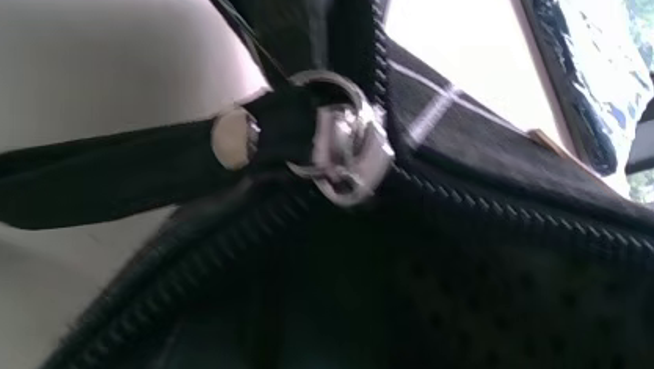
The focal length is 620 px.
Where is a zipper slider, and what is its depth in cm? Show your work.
Pixel: (352, 149)
Edge pixels: (340, 204), (342, 77)
Size in pixels = sqrt((342 - 340)^2 + (204 - 77)^2) = 127 px
Physical size: about 1.5 cm
Depth = focal length * physical size / size in pixels = 620 * 1.5 / 127 = 7.3 cm
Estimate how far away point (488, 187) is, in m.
0.076
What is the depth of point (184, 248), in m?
0.070
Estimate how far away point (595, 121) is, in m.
0.444
